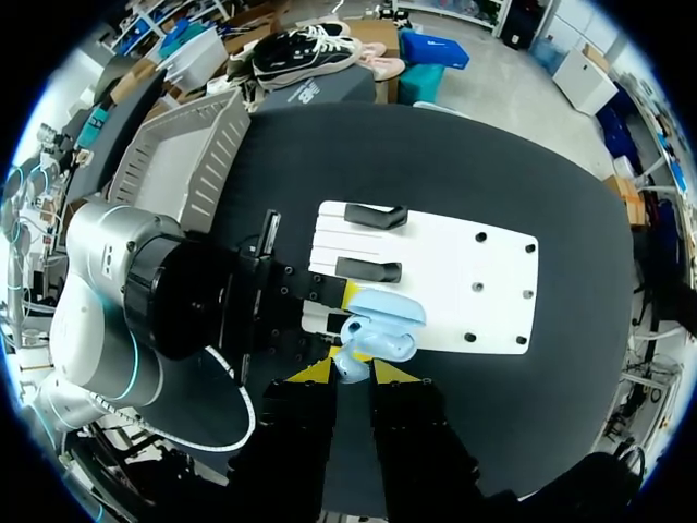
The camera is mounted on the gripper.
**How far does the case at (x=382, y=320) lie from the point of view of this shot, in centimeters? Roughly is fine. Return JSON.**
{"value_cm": 14}

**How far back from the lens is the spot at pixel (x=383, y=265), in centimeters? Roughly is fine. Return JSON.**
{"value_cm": 24}

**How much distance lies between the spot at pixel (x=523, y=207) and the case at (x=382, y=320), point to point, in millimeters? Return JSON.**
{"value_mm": 280}

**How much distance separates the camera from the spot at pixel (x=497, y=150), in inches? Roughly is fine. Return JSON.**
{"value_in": 10}

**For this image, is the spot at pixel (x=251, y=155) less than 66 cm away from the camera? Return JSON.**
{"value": true}

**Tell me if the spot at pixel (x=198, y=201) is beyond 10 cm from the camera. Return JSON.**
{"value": true}

